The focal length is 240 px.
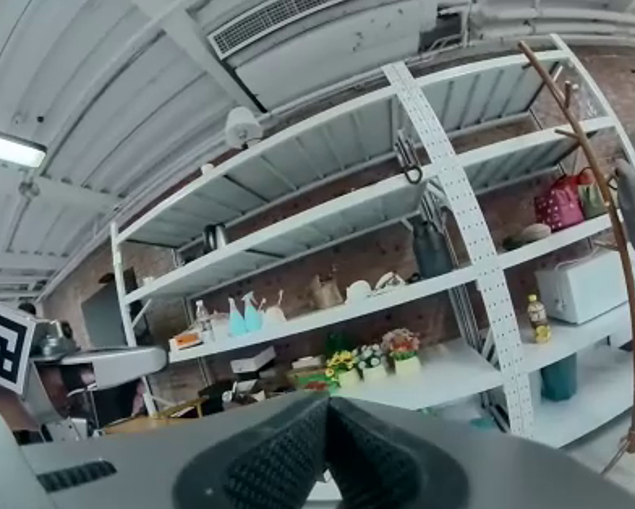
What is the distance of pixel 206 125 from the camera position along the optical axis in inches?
83.19

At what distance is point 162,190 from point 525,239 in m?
2.85

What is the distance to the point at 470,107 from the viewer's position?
119.9 centimetres

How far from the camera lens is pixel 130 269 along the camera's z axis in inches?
63.21

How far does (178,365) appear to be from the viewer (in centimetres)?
201.5

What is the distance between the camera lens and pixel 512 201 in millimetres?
1337

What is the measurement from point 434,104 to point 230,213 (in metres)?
1.48

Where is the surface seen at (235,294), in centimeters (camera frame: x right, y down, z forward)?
(-64.1, 30.3, 186.4)

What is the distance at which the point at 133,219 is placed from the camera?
8.000 feet

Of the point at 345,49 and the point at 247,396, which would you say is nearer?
the point at 247,396

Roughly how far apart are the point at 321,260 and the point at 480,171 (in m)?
1.10

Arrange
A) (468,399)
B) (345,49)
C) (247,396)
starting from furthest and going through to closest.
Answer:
(345,49) → (468,399) → (247,396)

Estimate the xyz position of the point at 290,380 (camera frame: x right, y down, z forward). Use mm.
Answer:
(-167, 748, 1359)

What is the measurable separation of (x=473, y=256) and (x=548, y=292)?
599 millimetres

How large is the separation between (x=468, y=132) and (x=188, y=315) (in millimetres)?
2589

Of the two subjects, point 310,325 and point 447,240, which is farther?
point 447,240

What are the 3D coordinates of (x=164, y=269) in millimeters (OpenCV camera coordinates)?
(-1475, 127, 2182)

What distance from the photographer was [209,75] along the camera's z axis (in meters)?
1.61

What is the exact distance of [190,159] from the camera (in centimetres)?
200.3

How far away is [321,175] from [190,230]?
1.06m

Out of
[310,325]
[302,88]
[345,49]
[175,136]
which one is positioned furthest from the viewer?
[175,136]

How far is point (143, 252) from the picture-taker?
90.98 inches

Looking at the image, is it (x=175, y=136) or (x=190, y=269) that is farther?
(x=175, y=136)
